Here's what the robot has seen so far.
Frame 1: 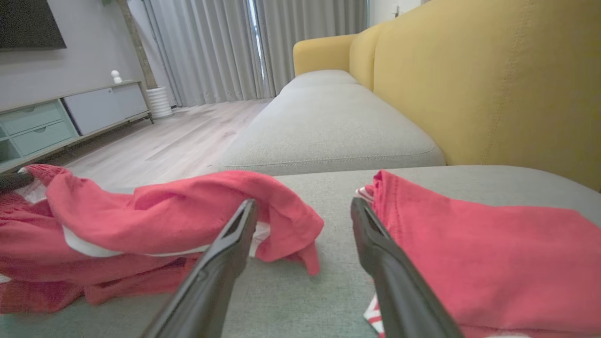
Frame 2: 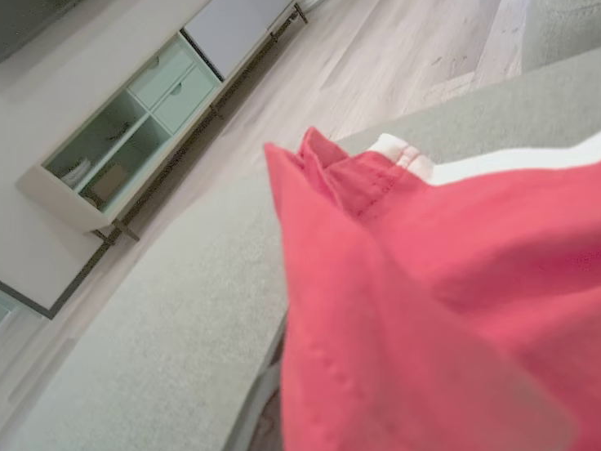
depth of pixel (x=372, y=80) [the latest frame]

4.7 ft

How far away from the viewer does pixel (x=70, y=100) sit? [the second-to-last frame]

5.8 ft

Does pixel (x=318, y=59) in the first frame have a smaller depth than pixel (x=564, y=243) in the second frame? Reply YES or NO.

NO

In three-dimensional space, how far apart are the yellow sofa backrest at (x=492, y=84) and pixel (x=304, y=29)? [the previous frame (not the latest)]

10.7 ft

